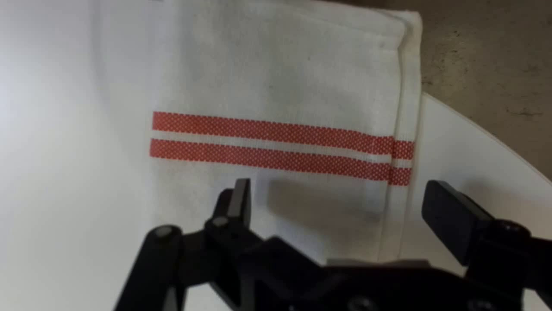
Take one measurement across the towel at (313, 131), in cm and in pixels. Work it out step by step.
Physical span ≈ 14.4 cm
Edges: (152, 127), (415, 134)
Span in pixels = sqrt((415 - 152)^2 + (134 - 127)^2) = 263 px
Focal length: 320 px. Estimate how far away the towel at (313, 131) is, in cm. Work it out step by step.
Distance = focal length * physical span / span in pixels = 320 * 14.4 / 263 = 17.5 cm
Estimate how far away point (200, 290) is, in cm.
18.1
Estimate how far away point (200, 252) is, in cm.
10.9
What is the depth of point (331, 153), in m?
0.17
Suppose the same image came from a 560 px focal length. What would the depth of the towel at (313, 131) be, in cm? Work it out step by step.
Distance = focal length * physical span / span in pixels = 560 * 14.4 / 263 = 30.7 cm
